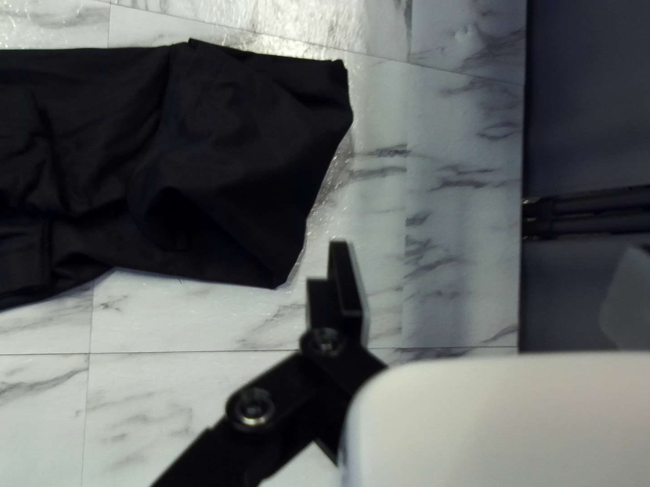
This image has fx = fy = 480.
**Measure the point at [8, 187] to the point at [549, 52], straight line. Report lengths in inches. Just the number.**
23.0

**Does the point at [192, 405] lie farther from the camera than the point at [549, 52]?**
no

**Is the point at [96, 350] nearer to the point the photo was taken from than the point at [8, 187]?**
no

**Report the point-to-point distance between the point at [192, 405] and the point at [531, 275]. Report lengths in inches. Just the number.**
16.0

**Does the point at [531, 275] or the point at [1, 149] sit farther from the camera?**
point at [531, 275]

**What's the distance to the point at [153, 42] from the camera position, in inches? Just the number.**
16.1

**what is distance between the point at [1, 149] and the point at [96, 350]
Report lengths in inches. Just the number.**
6.8

